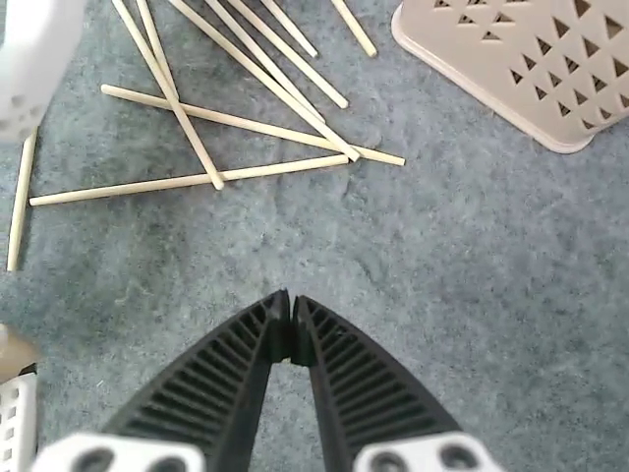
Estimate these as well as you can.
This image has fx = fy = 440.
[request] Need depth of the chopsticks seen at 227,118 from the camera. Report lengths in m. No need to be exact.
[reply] 0.28m
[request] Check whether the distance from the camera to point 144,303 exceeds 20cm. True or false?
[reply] true
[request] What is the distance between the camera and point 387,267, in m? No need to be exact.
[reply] 0.27m
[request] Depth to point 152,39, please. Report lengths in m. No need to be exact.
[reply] 0.29m
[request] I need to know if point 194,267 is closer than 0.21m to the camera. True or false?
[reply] false
